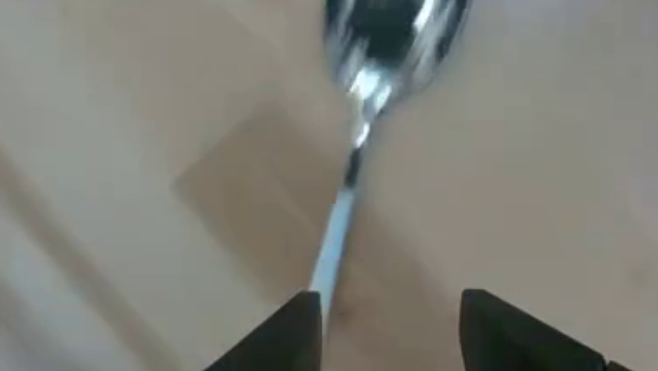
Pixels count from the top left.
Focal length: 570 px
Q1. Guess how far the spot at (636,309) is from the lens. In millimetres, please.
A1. Around 154 millimetres

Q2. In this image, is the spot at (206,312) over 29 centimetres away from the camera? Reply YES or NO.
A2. NO

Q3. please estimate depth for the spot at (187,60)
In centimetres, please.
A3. Around 15.6 centimetres

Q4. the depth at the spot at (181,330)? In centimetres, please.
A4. Around 16.7 centimetres

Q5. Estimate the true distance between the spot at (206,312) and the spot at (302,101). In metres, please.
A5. Around 0.067 metres

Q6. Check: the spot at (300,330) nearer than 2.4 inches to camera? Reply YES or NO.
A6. NO

